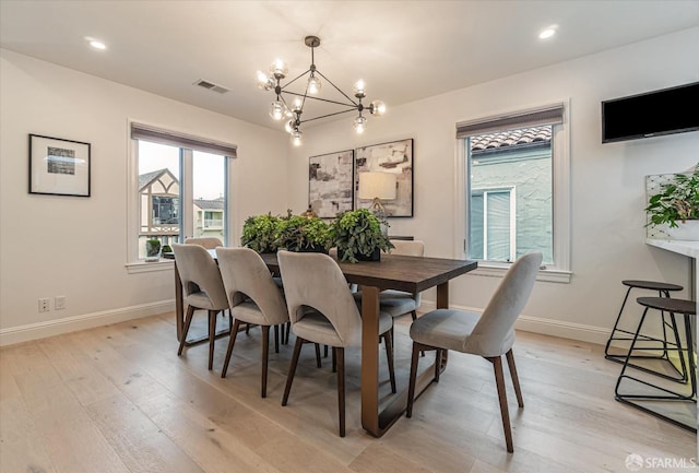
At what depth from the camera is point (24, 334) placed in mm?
2859

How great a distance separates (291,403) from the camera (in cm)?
188

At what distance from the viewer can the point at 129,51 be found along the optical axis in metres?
2.78

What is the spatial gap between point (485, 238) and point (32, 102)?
462cm

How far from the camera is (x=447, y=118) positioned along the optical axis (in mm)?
3613

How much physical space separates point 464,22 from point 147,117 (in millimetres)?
3409

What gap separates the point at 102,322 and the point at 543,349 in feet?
14.0

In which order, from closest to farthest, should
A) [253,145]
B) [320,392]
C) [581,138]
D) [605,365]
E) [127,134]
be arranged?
[320,392]
[605,365]
[581,138]
[127,134]
[253,145]

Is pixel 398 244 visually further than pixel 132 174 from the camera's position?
No

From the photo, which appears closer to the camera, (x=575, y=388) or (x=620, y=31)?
(x=575, y=388)

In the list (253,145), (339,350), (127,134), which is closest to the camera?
(339,350)

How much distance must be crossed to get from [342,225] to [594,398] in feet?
6.09

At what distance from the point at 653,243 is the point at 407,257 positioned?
1.89m

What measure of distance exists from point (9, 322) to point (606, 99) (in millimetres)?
5595

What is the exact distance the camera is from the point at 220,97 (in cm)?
378

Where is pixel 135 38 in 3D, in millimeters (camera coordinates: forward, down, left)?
(2580, -1609, 1737)

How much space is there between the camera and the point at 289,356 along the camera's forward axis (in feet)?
8.47

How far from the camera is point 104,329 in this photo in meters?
3.20

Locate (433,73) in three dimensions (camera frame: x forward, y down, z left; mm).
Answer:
(3162, -1623, -833)

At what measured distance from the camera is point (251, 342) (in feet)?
9.50

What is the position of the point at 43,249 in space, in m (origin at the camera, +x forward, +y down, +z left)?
(2.97, 0.12, 2.87)

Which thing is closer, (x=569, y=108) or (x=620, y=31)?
(x=620, y=31)

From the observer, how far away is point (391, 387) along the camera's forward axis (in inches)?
80.4
